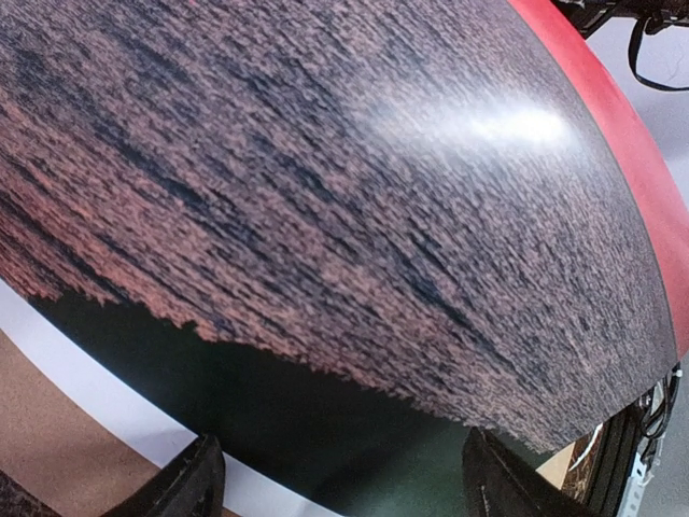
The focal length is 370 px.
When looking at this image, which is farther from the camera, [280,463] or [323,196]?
[280,463]

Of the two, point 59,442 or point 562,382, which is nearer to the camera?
point 59,442

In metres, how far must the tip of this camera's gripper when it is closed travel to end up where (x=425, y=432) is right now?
0.024

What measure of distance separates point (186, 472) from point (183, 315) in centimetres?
3.7

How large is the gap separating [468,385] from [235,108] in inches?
3.49

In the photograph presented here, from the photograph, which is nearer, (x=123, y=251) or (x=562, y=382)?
(x=123, y=251)

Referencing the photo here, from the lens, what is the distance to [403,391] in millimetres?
90

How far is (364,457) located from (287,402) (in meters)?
0.031

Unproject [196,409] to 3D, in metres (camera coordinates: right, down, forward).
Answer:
(-0.036, 0.039, 0.087)

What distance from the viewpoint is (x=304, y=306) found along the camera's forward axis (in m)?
0.079

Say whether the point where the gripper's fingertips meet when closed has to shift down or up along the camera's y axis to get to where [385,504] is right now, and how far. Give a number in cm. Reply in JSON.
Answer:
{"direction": "down", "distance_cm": 3.0}

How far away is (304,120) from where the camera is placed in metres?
0.066

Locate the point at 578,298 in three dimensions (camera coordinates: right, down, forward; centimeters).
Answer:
(6.8, 1.1, 8.7)

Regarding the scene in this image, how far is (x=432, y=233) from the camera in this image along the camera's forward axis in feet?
0.249

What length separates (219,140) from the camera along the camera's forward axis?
67 millimetres

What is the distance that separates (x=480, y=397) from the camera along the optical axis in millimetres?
95

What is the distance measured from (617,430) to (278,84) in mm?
308

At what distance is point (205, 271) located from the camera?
74 mm

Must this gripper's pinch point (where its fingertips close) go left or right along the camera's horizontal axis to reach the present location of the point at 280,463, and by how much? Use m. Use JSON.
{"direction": "left", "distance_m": 0.018}

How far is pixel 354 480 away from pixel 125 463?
69 mm

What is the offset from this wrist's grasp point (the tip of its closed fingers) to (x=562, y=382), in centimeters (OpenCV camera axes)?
(7.0, -1.5, 0.6)

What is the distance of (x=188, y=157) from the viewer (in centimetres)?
6.8

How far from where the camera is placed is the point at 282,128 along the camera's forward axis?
2.62 inches

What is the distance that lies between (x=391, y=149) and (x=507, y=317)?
0.052 metres

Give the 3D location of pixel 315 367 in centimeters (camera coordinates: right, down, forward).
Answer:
(-0.5, 2.6, 8.5)
